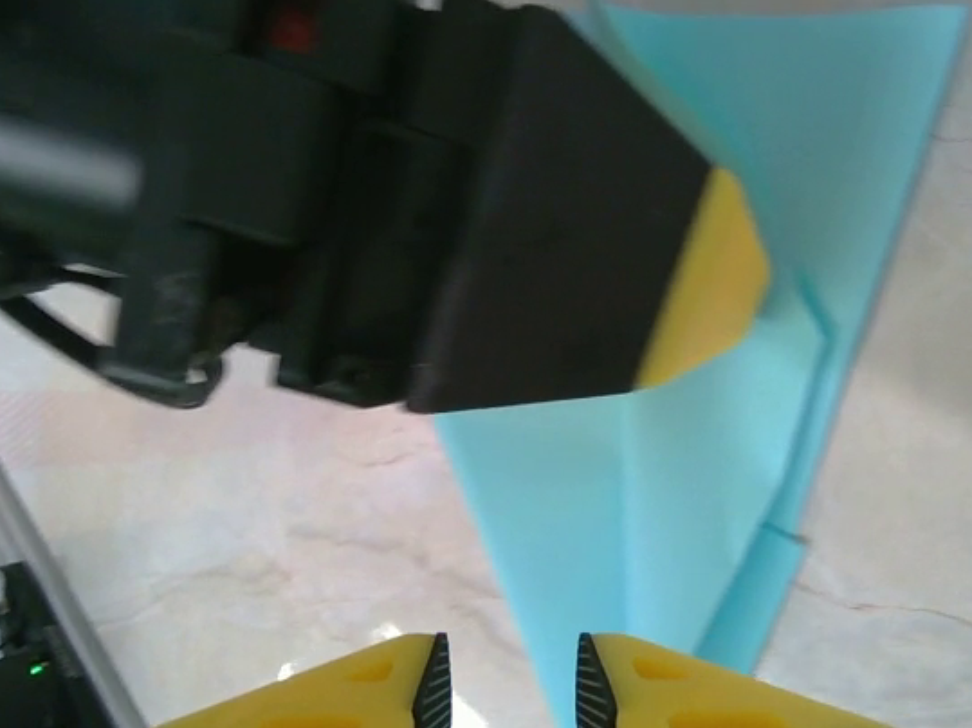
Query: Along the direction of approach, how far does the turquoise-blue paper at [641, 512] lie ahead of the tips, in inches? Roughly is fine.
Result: 3 inches along the approach axis.
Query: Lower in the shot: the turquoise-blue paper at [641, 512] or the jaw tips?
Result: In the shot, the jaw tips appear lower than the turquoise-blue paper at [641, 512].
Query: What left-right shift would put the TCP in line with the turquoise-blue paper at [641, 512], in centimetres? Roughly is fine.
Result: 3 centimetres right, approximately.
